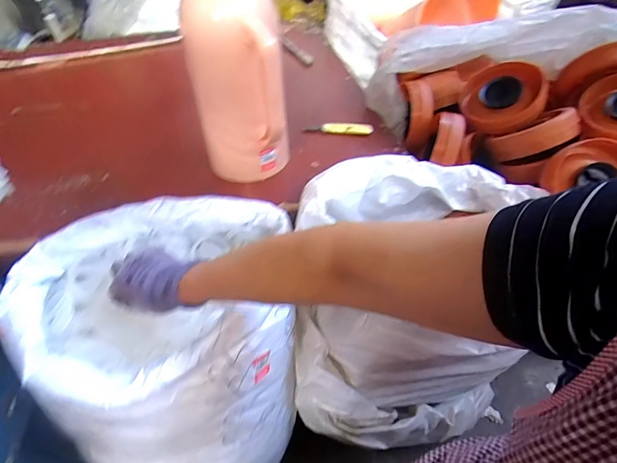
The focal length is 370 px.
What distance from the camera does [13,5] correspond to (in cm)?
119.1

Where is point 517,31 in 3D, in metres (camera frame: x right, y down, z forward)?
(0.317, -0.304, 0.555)

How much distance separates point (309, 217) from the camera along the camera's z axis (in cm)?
51.4

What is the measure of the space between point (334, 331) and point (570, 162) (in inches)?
16.66

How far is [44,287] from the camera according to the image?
19.57 inches

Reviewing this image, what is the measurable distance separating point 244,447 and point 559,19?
30.52 inches

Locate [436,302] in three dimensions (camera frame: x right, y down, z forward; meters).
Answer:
(0.097, 0.054, 0.277)

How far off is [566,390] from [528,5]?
0.917m

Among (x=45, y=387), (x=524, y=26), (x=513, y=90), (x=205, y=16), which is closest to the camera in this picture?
(x=45, y=387)

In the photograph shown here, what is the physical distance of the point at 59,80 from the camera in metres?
0.830

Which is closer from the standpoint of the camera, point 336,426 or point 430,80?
point 336,426

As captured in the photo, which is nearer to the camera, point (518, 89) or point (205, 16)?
point (205, 16)

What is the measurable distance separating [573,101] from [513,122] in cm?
8.9

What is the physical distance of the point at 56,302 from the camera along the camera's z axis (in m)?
0.500

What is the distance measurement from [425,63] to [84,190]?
0.637 m

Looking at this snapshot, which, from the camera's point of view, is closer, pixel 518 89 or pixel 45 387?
pixel 45 387

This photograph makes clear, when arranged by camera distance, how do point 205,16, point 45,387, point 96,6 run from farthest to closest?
point 96,6 → point 205,16 → point 45,387

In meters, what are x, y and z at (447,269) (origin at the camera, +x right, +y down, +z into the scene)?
(0.102, 0.028, 0.268)

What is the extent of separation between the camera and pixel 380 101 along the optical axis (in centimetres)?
73.5

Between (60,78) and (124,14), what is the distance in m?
0.407

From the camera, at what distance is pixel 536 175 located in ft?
1.924

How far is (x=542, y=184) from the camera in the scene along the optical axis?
545 mm

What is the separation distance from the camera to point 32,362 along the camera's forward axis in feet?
1.306
